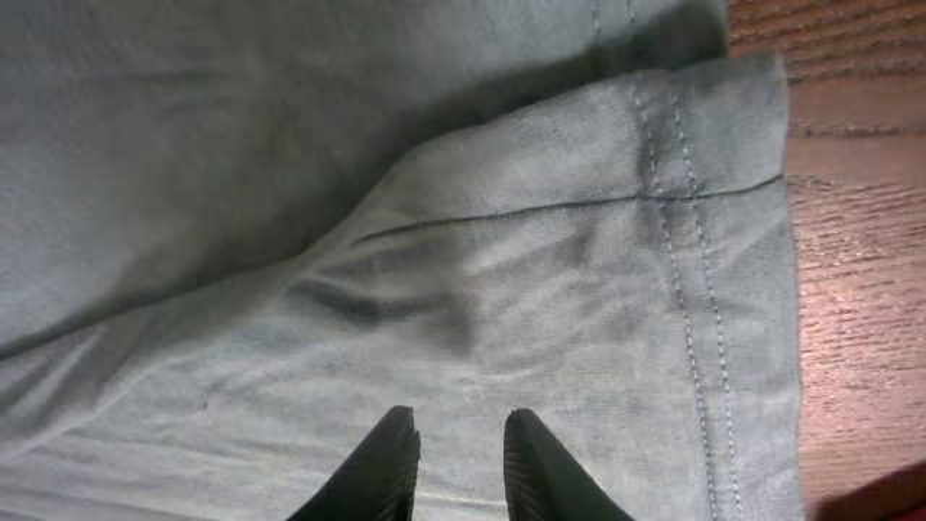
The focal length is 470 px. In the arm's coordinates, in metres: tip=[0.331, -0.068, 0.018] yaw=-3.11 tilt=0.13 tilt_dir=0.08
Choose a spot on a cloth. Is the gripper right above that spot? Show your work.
Cloth: pixel (551, 274)
Going straight down, the gripper lands at: (471, 356)
Error right in the picture ~ 0.018 m
Error up in the picture ~ 0.024 m
Picture right, in the arm's axes = (cos(yaw), sin(yaw)) = (cos(-3.11), sin(-3.11)) = (-1.000, -0.032)
Picture up, in the arm's axes = (-sin(yaw), cos(yaw)) = (0.032, -1.000)
Move = error right * picture right + error up * picture up = 0.018 * (-1.000, -0.032) + 0.024 * (0.032, -1.000) = (-0.017, -0.025) m
New position = tip + move = (0.331, -0.068) + (-0.017, -0.025) = (0.314, -0.093) m
Length of the move = sqrt((-0.017)**2 + (-0.025)**2) = 0.030 m
Lined up (within 0.02 m)? 0.030 >= 0.02, so no
